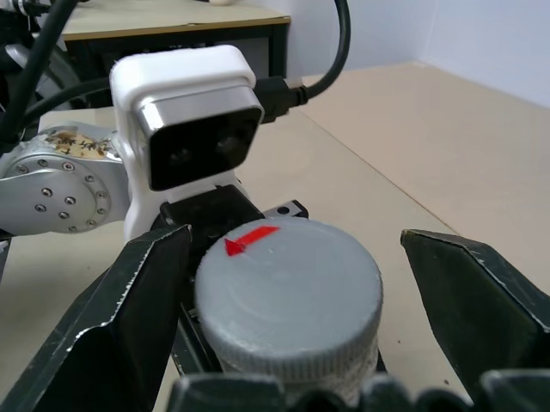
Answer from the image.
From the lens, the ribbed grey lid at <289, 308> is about 7.2cm away.
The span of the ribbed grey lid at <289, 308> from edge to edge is 4.2cm.
